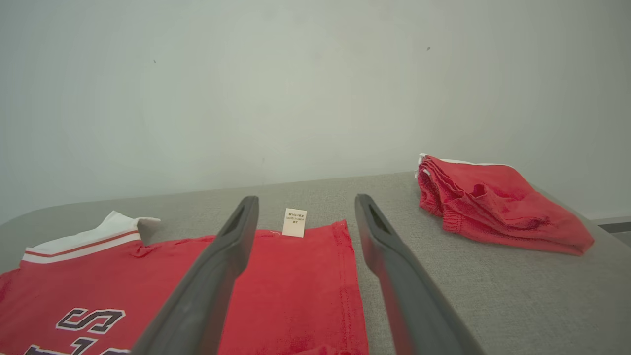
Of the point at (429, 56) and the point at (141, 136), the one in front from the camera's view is the point at (429, 56).
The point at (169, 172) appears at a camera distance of 625 millimeters.
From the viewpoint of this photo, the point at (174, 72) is 516 millimeters away.
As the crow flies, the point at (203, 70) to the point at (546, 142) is 796 millimeters.
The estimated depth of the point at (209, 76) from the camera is 518 millimeters.
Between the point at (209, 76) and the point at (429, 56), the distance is 461 millimeters.
